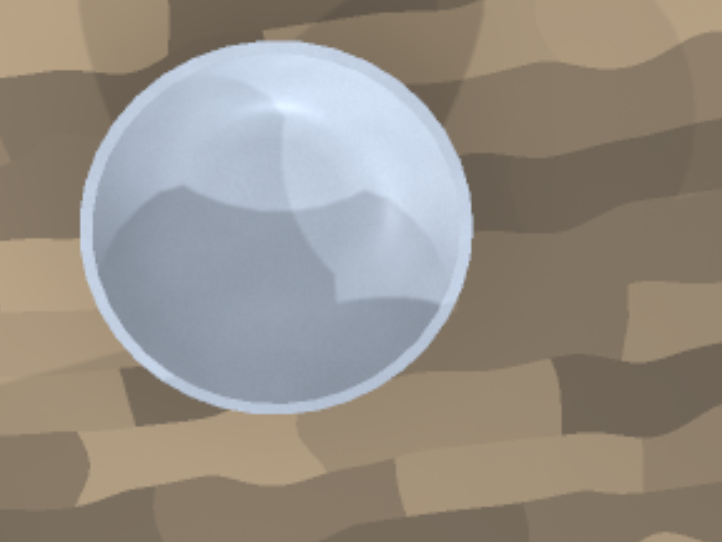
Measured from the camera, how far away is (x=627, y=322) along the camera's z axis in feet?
1.014

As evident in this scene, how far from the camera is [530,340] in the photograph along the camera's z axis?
308 millimetres

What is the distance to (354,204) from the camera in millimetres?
286

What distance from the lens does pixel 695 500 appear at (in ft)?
1.082

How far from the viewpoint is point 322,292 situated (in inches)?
11.51

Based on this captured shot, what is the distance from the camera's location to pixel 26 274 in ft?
0.945
